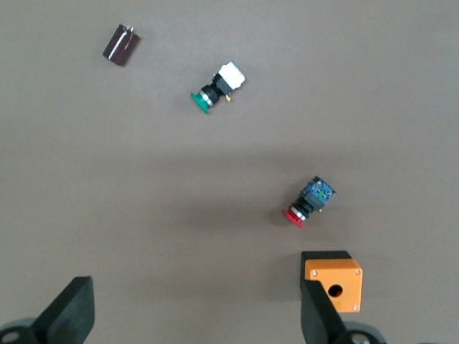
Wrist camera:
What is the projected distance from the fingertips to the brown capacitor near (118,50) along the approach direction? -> 35.7 centimeters.
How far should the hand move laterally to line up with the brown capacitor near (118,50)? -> 13.4 centimeters left.
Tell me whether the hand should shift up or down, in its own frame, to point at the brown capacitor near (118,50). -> Up.
